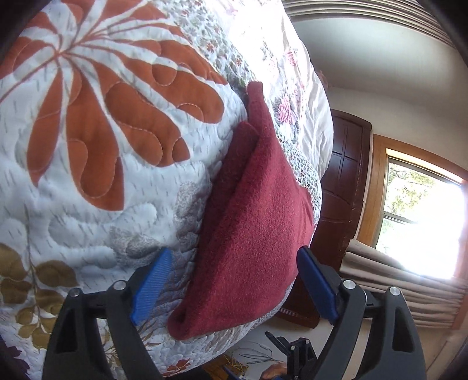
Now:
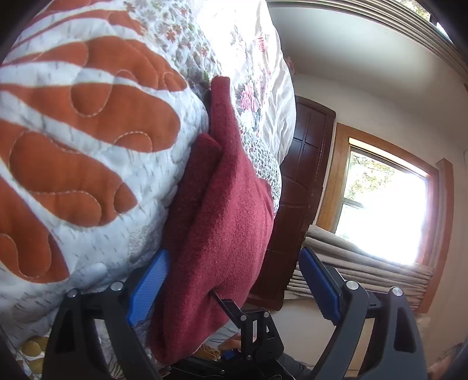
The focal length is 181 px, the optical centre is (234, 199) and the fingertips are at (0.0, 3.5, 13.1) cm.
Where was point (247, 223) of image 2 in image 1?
[285, 208]
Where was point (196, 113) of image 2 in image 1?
[236, 104]
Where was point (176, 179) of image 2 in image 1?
[220, 153]
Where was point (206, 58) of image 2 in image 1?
[241, 67]
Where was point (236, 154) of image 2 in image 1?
[270, 137]
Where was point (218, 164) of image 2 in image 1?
[256, 145]
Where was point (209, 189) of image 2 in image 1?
[248, 164]
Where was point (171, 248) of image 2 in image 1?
[213, 218]
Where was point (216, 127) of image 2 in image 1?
[253, 118]
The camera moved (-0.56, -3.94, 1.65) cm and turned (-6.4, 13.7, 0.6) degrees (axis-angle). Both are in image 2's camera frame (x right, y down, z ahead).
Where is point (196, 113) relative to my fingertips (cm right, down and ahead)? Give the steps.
Same point in image 1: (236, 104)
Lens distortion: too large to triangulate
Depth ≈ 11.4 cm
Right of the camera ≈ -2.7 cm
Down from the camera ≈ -6.0 cm
From the fingertips = (right, down, depth) - fingertips = (-2.7, -6.0, 11.4) - (0.0, 3.5, 13.1) = (-2.7, -9.5, -1.7) cm
Between the fingers? no
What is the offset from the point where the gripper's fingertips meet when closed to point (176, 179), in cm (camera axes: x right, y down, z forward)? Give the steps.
Same point in image 1: (220, 153)
Lens distortion: small
With the camera's turn undone = (220, 153) rotated by (6.4, -13.7, -0.6) degrees = (173, 128)
Shift in y = 128 - 179 = -51 px
Pixels from centre = 128 - 199 = -71 px
Depth = (focal length · move down - pixels from centre · move ahead) / shift = (181 · (-3.94) - (-71) · 1.65) / (-51) = (-713.14 - (-117.15)) / (-51) = -595.99 / (-51) = 11.7 cm
Right of the camera ≈ -3.9 cm
Down from the camera ≈ -1.3 cm
From the fingertips = (right, down, depth) - fingertips = (-3.9, -1.3, 11.7) - (0.0, 3.5, 13.1) = (-3.9, -4.8, -1.4) cm
Between the fingers? no
